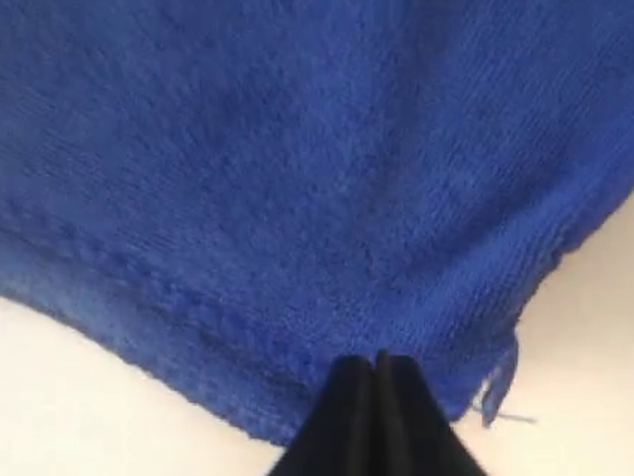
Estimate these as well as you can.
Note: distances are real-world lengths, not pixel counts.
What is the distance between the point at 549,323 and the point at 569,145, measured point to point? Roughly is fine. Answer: Roughly 0.04 meters in a straight line.
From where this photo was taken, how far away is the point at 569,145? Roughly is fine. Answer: The camera is 0.13 meters from the point at 569,145.
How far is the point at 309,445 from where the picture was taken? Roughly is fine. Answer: About 0.09 meters from the camera.
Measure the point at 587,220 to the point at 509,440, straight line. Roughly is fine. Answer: I'd say 0.06 meters.
